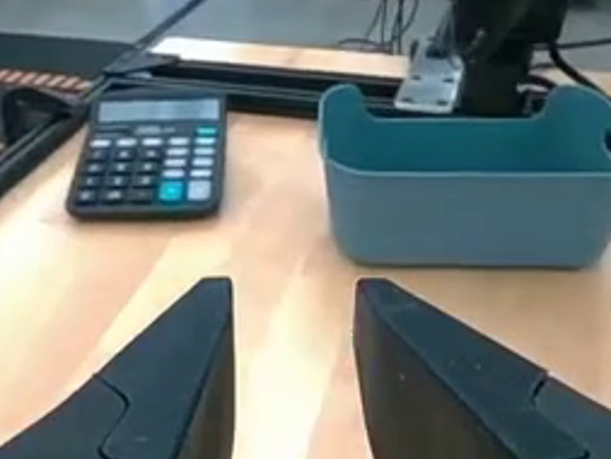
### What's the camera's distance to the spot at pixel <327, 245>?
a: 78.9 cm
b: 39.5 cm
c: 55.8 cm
c

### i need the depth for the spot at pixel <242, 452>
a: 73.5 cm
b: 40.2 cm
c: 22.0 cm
b

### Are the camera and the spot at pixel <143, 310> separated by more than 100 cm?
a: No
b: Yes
a

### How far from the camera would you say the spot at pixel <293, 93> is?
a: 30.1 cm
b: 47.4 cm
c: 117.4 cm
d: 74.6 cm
d

